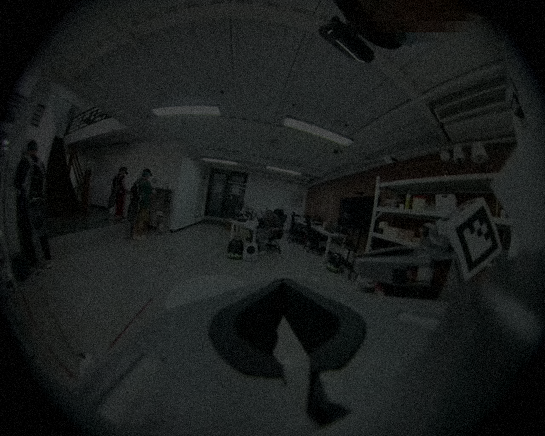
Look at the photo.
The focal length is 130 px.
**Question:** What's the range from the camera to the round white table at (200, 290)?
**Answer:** roughly 0.60 m

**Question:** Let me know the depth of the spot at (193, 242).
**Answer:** roughly 2.94 m

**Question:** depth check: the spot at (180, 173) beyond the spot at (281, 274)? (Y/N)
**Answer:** Y

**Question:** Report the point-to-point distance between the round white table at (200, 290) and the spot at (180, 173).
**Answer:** roughly 3.91 m

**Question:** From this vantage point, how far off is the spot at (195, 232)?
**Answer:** roughly 3.75 m

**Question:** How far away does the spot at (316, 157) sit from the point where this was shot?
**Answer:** roughly 3.51 m

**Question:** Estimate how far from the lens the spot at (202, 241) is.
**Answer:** roughly 3.14 m

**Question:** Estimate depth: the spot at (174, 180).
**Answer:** roughly 3.09 m

